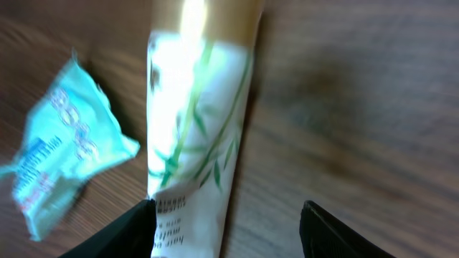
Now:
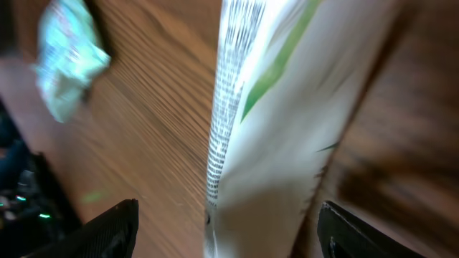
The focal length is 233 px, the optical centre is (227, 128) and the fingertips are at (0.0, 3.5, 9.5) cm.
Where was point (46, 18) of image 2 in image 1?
[39, 109]
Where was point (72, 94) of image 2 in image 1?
[65, 198]
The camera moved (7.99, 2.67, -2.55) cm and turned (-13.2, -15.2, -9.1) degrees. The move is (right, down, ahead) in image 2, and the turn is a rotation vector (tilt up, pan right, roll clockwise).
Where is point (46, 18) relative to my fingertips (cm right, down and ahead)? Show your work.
Same point in image 1: (39, 109)
Lens distortion: small
Corrected for the turn = (39, 109) rotated by (13.2, 15.2, 9.1) degrees = (126, 38)
Disparity in x = 126 - 46 = 80 px
Pixels from centre = 126 - 227 = -101 px
Depth = (focal length * move right - pixels from centre * move ahead) / disparity = (233 * 7.99 - (-101) * (-2.55)) / 80 = (1861.67 - 257.55) / 80 = 1604.12 / 80 = 20.1 cm
Right of the camera ~ -15.8 cm
Down from the camera ~ -9.5 cm
Offset = (right, down, depth) - fingertips = (-15.8, -9.5, 20.1) - (0.0, 3.5, 9.5) = (-15.8, -13.0, 10.6) cm
Is that point where the fingertips would close? no
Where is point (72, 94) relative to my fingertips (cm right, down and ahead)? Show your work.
Same point in image 1: (65, 198)
Lens distortion: small
Corrected for the turn = (65, 198) rotated by (13.2, 15.2, 9.1) degrees = (143, 119)
Disparity in x = 143 - 72 = 71 px
Pixels from centre = 143 - 227 = -84 px
Depth = (focal length * move right - pixels from centre * move ahead) / disparity = (233 * 7.99 - (-84) * (-2.55)) / 71 = (1861.67 - 214.2) / 71 = 1647.47 / 71 = 23.2 cm
Right of the camera ~ -15.6 cm
Down from the camera ~ -3.4 cm
Offset = (right, down, depth) - fingertips = (-15.6, -3.4, 23.2) - (0.0, 3.5, 9.5) = (-15.6, -6.9, 13.7) cm
Is that point where the fingertips would close? no
